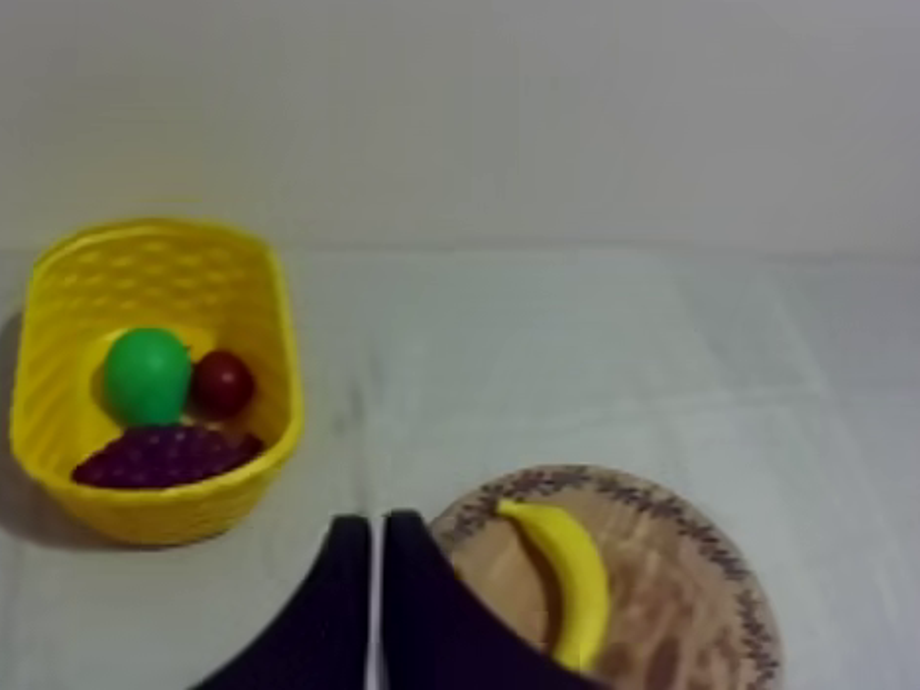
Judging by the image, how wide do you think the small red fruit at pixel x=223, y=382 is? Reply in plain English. Measured across, the small red fruit at pixel x=223, y=382 comes to 5.0 centimetres.
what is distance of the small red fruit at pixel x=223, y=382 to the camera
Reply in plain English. Relative to the camera, the small red fruit at pixel x=223, y=382 sits at a depth of 57.9 centimetres.
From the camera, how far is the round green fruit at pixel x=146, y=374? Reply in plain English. The camera sees the round green fruit at pixel x=146, y=374 at a depth of 55.5 centimetres.
